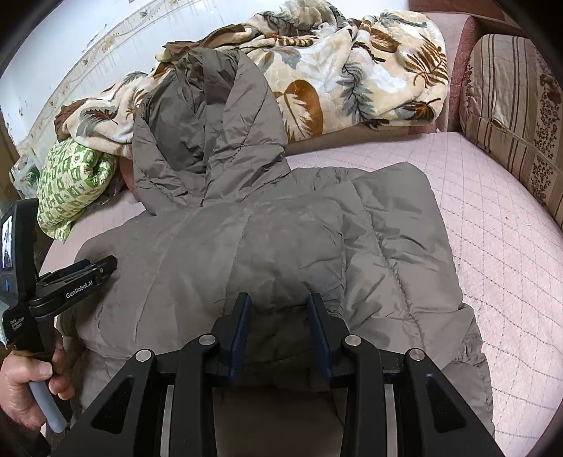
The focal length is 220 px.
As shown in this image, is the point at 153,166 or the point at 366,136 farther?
the point at 366,136

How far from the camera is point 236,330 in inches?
3.28

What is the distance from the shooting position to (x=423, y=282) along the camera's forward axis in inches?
4.67

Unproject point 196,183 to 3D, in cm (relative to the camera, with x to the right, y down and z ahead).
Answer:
(-13.5, -9.8, 32.9)

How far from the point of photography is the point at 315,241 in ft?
0.45

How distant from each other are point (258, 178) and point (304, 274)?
181 millimetres

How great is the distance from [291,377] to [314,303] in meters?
0.06

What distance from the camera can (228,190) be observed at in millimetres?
264

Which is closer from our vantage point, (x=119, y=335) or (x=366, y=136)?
(x=119, y=335)

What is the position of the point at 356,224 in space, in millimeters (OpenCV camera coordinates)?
(61, -15, 162)

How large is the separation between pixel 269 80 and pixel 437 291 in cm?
40.1

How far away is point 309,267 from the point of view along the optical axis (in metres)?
0.13

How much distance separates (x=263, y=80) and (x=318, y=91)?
3.97 inches

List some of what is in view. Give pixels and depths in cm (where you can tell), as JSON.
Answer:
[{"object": "pink quilted bed cover", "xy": [510, 264]}, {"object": "leaf-patterned blanket", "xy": [352, 70], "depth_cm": 26.9}, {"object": "striped cushion", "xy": [510, 123]}, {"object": "sleeve", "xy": [289, 253], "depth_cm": 13.3}]

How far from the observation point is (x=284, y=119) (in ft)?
1.09

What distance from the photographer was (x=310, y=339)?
0.11m

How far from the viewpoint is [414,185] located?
0.16 metres

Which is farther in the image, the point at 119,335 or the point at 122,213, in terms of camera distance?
the point at 122,213
